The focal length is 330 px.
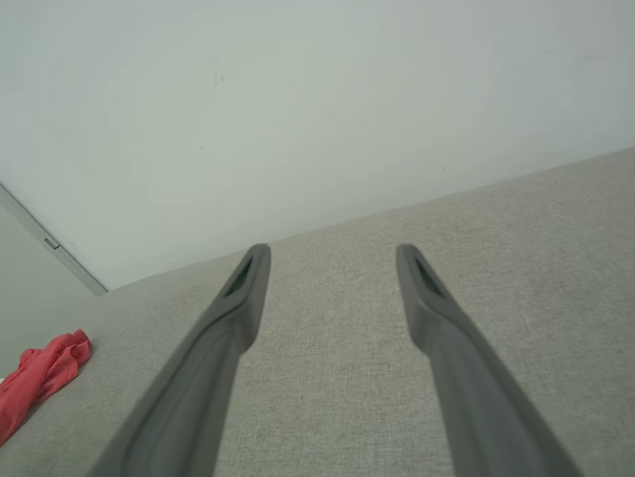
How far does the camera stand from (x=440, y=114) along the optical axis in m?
0.513

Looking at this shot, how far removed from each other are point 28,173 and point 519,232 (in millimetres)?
993

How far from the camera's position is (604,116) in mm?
467

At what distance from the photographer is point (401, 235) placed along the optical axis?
0.378 m

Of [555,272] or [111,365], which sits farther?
[111,365]

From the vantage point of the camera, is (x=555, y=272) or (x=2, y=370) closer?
(x=555, y=272)

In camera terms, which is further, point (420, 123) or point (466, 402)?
point (420, 123)

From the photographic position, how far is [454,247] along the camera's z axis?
12.63 inches

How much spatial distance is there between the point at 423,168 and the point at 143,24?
20.76 inches

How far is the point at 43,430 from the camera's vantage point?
1.180 ft

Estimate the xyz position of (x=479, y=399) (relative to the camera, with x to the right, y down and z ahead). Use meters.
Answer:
(0.031, 0.030, 0.059)

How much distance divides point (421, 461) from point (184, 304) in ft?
1.205

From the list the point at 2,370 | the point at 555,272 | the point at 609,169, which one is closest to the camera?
the point at 555,272

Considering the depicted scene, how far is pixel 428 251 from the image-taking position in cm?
33.2

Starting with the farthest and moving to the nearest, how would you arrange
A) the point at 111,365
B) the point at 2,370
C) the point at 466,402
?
the point at 2,370
the point at 111,365
the point at 466,402

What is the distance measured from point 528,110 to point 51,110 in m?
0.885

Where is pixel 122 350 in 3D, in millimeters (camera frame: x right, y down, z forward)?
(-253, 145, 424)

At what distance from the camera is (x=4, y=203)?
78.4 cm

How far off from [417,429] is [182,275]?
0.469 metres

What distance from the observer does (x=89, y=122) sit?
648 millimetres

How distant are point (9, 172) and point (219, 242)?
53.2cm

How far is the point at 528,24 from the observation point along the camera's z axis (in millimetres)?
425

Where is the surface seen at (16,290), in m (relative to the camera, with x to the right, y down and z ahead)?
(-0.720, 0.125, 0.771)
